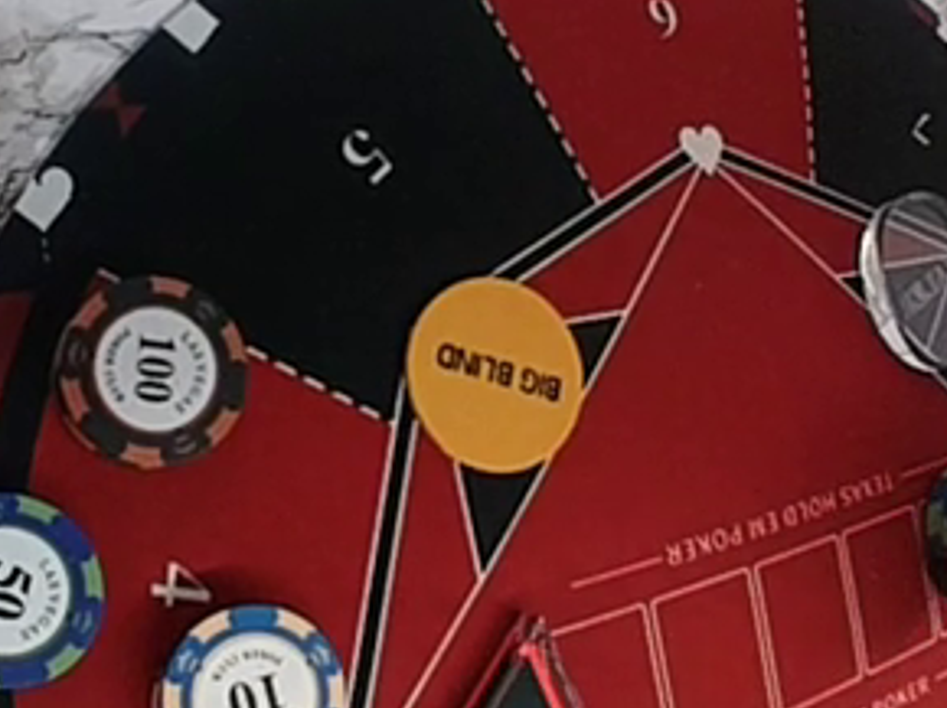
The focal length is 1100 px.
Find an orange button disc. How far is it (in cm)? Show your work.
Pixel: (491, 376)
Edge pixels: (494, 278), (494, 474)
Apparent size = 474 − 278 = 196 px
Real size ≈ 4.9 cm
Distance from the camera = focal length × real size / apparent size = 1100 × 4.9 / 196 = 27.5 cm
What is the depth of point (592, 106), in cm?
30.6
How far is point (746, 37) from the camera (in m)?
0.337
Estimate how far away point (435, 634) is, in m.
0.254
